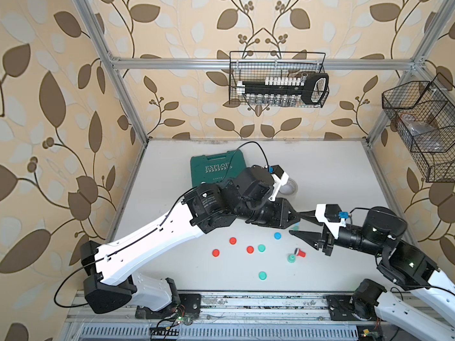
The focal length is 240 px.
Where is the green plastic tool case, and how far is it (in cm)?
(209, 166), 106.1 cm
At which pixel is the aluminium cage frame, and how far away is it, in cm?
(412, 64), 91.9 cm
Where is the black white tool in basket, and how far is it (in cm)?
(313, 89), 85.3 cm
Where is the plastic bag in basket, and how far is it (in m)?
(427, 138), 0.715 m
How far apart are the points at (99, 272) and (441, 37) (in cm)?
119.8
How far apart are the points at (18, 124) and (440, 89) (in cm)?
124.1
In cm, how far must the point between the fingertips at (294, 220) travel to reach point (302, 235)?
4.3
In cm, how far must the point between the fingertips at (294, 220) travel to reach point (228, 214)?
23.4
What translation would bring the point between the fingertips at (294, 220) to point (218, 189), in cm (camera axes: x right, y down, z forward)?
-18.1, -9.4, -12.8
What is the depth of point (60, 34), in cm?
71.7
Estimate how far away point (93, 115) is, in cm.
86.8
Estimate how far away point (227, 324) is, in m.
0.73
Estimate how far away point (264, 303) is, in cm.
76.5
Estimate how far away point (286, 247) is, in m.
0.88
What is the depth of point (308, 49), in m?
0.90
